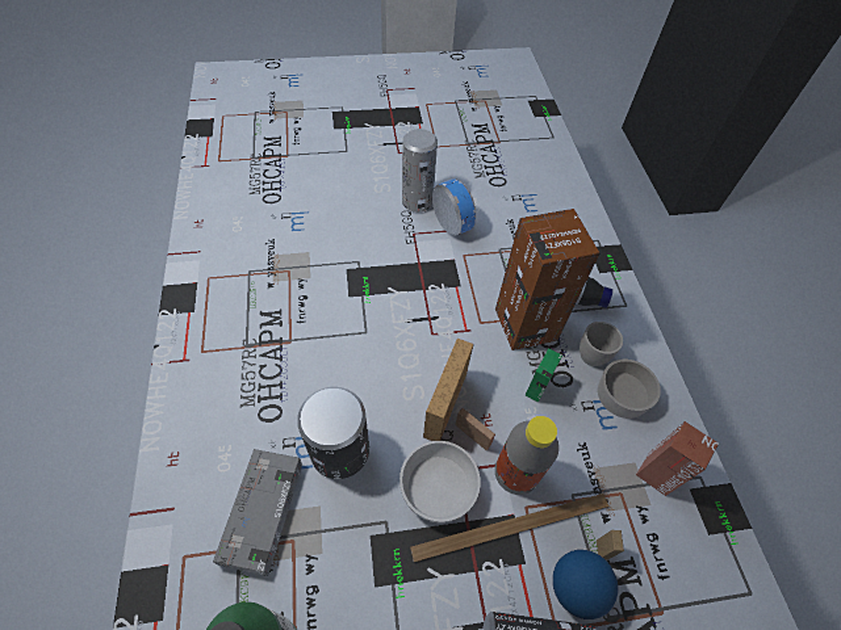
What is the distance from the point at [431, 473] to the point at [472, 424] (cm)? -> 8 centimetres
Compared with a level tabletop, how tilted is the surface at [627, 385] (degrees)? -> 0 degrees
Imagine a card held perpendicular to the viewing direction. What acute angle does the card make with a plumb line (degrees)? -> 56 degrees
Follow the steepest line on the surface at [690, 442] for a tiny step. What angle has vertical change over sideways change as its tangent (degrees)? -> 0 degrees
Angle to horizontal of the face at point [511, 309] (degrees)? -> 90 degrees
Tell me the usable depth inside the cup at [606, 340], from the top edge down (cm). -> 5 centimetres
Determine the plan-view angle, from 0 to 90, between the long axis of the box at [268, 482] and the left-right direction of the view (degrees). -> 80 degrees
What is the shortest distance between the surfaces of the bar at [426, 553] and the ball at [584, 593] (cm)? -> 4 centimetres
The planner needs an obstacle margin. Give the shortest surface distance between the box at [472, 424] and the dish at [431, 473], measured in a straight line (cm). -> 3 centimetres
